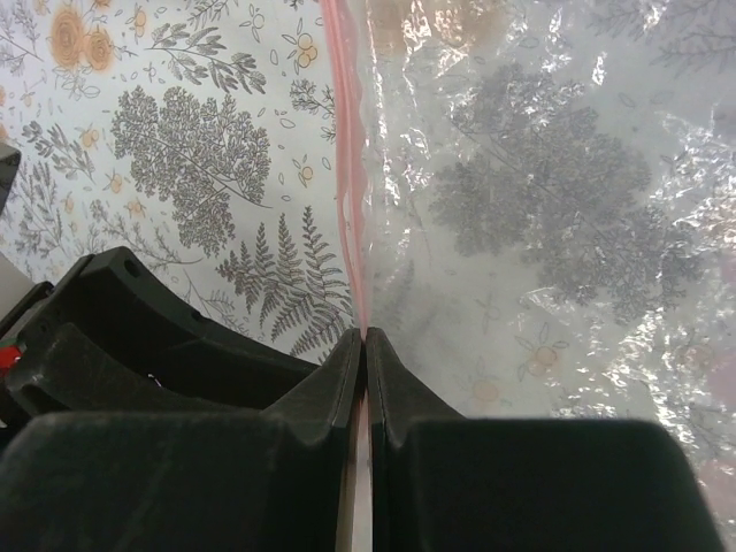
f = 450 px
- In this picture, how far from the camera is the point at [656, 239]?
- 18.8 cm or so.
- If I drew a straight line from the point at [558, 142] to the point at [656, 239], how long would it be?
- It comes to 5.9 cm.
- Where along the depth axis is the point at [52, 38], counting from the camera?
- It's 35.8 cm away.
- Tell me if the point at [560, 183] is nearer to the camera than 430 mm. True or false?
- true
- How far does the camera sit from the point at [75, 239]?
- Looks like 38.5 cm.
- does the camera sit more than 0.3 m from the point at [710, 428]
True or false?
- false
